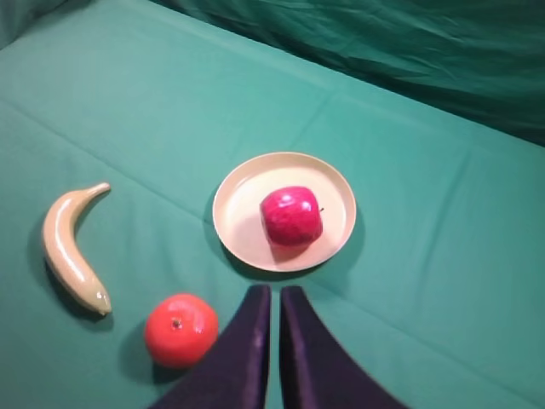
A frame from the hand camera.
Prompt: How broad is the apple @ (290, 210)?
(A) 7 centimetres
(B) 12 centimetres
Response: (A) 7 centimetres

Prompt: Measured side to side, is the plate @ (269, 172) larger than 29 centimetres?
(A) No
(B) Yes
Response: (A) No

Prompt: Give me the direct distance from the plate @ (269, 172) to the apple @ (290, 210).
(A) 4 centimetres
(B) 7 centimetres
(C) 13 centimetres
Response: (C) 13 centimetres

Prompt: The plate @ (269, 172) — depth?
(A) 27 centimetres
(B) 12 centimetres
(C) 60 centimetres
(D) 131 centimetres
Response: (C) 60 centimetres

